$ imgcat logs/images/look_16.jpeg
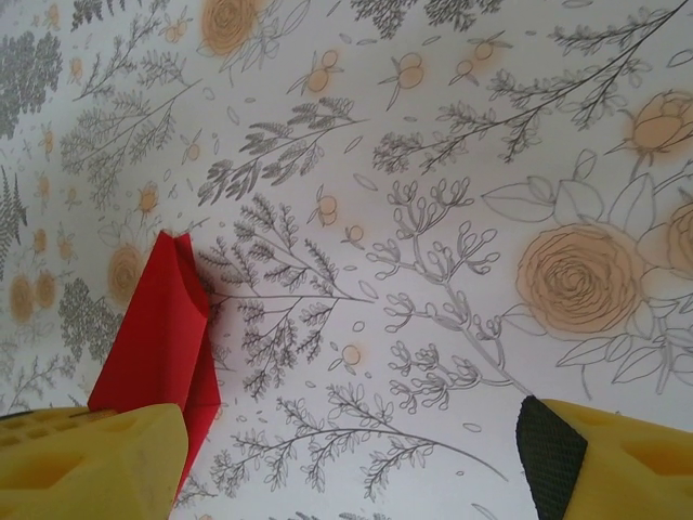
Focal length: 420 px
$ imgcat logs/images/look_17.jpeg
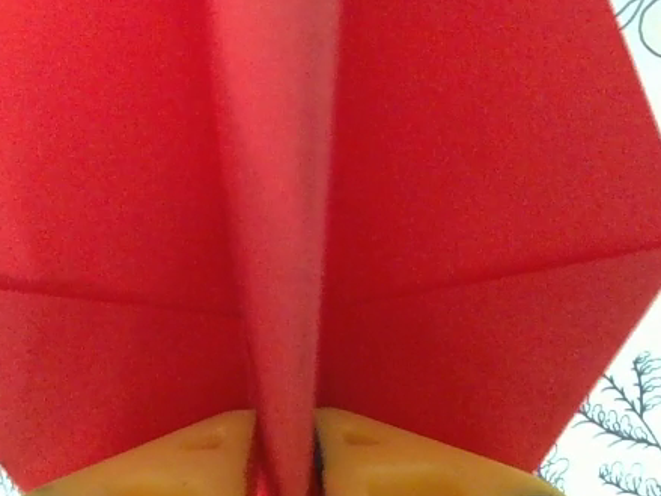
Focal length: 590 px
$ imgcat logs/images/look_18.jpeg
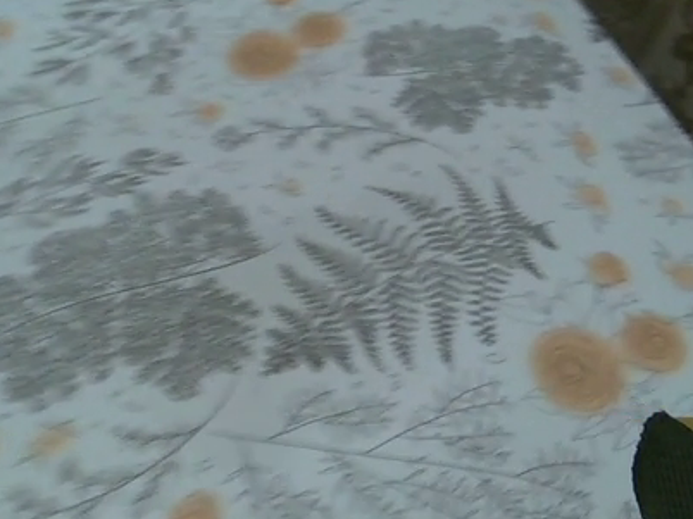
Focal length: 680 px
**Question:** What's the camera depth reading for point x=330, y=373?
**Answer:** Roughly 30.0 cm.

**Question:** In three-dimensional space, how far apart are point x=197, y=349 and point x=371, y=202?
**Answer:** Around 11.4 cm, point to point.

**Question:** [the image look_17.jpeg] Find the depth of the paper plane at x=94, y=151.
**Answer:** Looks like 7.5 cm.

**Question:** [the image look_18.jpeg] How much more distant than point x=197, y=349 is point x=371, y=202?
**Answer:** Just about 4.6 cm.

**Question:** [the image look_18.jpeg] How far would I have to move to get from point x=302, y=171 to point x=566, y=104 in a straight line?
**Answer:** approx 16.2 cm

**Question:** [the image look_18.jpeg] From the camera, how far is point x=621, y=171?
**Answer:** I'd say 37.1 cm.

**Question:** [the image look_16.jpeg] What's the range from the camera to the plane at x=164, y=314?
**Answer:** About 24.4 cm from the camera.

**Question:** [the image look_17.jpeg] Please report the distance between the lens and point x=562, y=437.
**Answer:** Maybe 10.7 cm.

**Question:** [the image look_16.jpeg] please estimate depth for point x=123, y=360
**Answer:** 22.8 cm, roughly.

